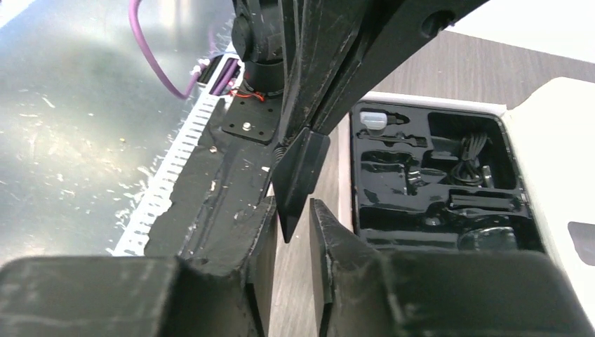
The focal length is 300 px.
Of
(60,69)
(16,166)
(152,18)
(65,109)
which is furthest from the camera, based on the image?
(152,18)

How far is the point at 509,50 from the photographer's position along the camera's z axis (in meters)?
0.531

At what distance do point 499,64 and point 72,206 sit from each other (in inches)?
25.85

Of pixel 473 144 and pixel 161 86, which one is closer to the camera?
pixel 473 144

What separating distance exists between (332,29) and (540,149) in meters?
0.376

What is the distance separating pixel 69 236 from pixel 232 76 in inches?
11.19

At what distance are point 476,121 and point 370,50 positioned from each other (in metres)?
0.355

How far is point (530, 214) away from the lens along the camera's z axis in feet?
1.049

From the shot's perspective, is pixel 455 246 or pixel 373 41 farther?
pixel 455 246

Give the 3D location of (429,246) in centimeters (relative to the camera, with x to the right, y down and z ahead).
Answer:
(13.7, 8.1, 31.8)

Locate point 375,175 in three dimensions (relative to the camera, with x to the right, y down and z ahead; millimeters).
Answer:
(83, 6, 334)

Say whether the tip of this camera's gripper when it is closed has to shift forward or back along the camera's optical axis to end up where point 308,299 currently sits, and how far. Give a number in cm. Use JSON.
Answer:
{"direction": "forward", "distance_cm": 16.1}

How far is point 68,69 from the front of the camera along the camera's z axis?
1.403ft

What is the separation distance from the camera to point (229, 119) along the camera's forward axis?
402 mm

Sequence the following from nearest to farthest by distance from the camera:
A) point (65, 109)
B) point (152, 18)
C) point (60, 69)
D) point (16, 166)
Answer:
1. point (16, 166)
2. point (65, 109)
3. point (60, 69)
4. point (152, 18)

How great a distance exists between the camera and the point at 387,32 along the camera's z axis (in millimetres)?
88

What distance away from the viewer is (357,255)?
0.078 meters

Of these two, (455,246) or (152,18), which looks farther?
(152,18)

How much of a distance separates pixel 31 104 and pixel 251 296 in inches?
18.72

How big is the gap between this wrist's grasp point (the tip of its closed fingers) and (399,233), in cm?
21.2

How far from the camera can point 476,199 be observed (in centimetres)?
32.5

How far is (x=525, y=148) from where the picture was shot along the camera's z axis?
350mm

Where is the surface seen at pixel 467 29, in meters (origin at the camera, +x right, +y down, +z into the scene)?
(0.309, -0.256, 0.552)

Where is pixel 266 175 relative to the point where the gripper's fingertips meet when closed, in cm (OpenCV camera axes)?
(-3.8, -1.0, 22.5)

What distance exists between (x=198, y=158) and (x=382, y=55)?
0.320 meters

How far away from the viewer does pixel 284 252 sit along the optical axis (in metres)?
0.332

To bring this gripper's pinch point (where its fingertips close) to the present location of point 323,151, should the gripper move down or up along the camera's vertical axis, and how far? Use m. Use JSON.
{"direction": "up", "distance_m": 0.024}
